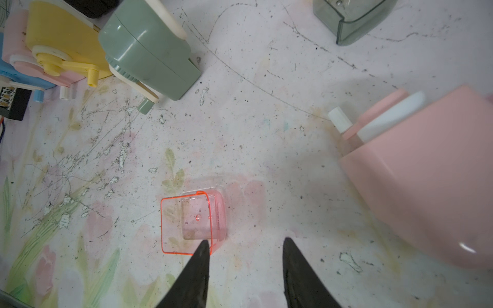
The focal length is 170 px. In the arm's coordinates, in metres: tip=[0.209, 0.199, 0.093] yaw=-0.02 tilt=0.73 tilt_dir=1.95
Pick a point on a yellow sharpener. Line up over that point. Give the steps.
Yellow sharpener: at (61, 45)
Spot straight below the gripper: (272, 222)
Error right in the picture ≈ -0.248 m
Error up in the picture ≈ 0.191 m
Picture right, in the arm's axes = (cos(yaw), sin(yaw)) = (cos(-0.02), sin(-0.02)) = (1.000, -0.020)
Picture up, in the arm's axes = (-sin(yaw), cos(yaw)) = (0.020, 1.000)
Move = error right * picture right + error up * picture up = -0.248 * (1.000, -0.020) + 0.191 * (0.020, 1.000) = (-0.244, 0.196) m
New position = tip + move = (0.209, 0.199) + (-0.244, 0.196) = (-0.035, 0.395) m
Length of the move = sqrt((-0.244)^2 + 0.196^2) = 0.313 m
Lined up before the move (within 0.02 m)? 0.313 >= 0.02, so no
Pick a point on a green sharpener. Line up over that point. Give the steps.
Green sharpener: at (149, 50)
Spot straight below the gripper: (272, 222)
Error right in the picture ≈ -0.097 m
Error up in the picture ≈ 0.146 m
Picture right, in the arm's axes = (cos(yaw), sin(yaw)) = (cos(-0.02), sin(-0.02)) = (1.000, -0.020)
Picture up, in the arm's axes = (-sin(yaw), cos(yaw)) = (0.020, 1.000)
Move = error right * picture right + error up * picture up = -0.097 * (1.000, -0.020) + 0.146 * (0.020, 1.000) = (-0.094, 0.148) m
New position = tip + move = (0.209, 0.199) + (-0.094, 0.148) = (0.115, 0.347) m
Length of the move = sqrt((-0.094)^2 + 0.148^2) = 0.175 m
Lined up before the move (within 0.02 m)? 0.175 >= 0.02, so no
